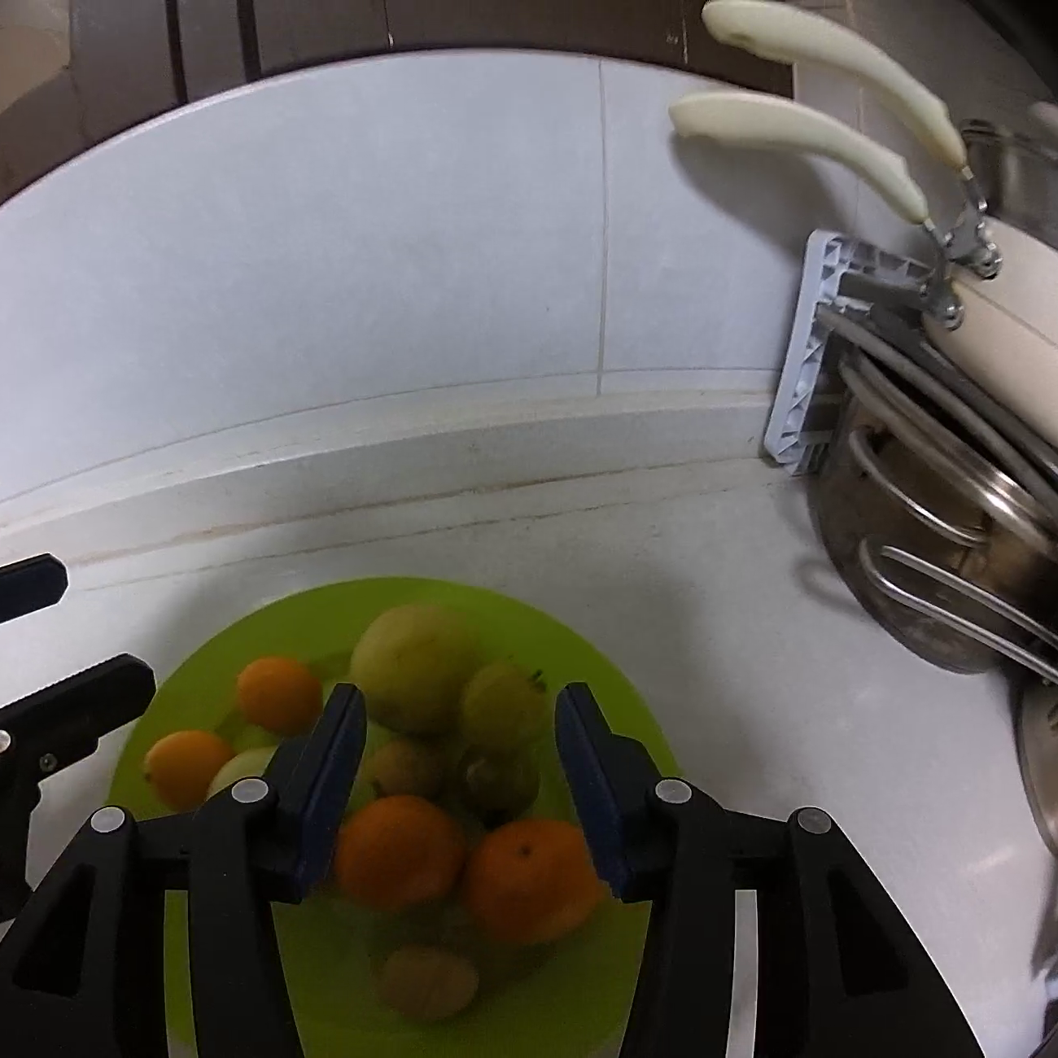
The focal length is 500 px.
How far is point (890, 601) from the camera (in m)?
0.19
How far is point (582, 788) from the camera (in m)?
0.09
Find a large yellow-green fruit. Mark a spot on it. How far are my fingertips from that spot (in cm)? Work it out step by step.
Where the fingertips would meet: at (465, 697), depth ≈ 12.9 cm
Large yellow-green fruit: at (414, 659), depth ≈ 16.0 cm
Forward = object depth - fingertip depth = 16.0 - 12.9 = 3.1 cm
Right of the fingertips ≈ -1.6 cm
Down from the fingertips ≈ -0.4 cm
Total distance = sqrt(forward^2 + right^2 + down^2) = sqrt(3.1^2 + (-1.6)^2 + (-0.4)^2) = 3.5 cm
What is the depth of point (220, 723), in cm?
18.6
